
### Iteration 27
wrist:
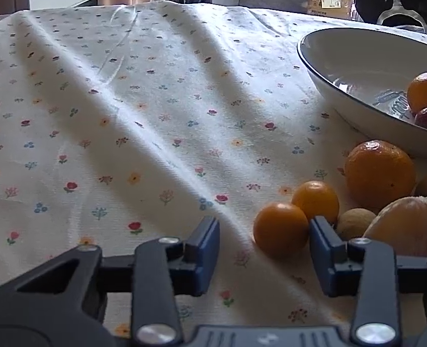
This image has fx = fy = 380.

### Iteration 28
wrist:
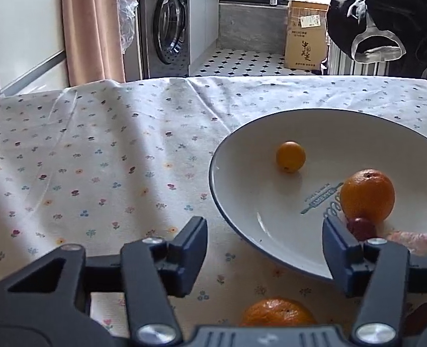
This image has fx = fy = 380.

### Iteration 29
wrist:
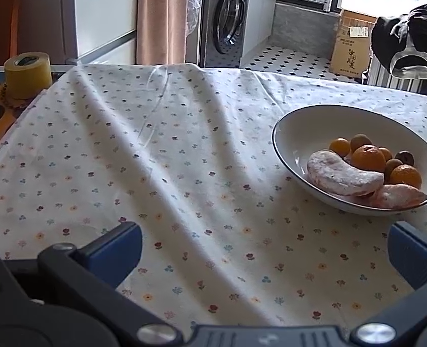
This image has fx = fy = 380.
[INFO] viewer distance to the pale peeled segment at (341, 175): 37.1 cm
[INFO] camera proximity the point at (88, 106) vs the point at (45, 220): the point at (45, 220)
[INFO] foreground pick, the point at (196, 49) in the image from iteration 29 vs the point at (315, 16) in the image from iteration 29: the point at (196, 49) in the image from iteration 29
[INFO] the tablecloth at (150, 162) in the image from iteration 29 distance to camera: 41.4 cm
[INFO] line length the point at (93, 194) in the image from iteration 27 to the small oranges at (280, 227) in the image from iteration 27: 10.0 cm
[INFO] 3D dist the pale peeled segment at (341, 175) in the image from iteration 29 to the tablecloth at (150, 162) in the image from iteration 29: 20.6 cm
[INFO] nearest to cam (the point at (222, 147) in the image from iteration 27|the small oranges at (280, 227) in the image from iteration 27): the small oranges at (280, 227) in the image from iteration 27
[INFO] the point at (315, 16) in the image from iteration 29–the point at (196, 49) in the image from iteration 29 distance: 135.5 cm
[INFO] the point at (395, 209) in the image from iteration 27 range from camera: 13.3 cm
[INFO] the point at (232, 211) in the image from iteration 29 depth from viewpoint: 37.3 cm
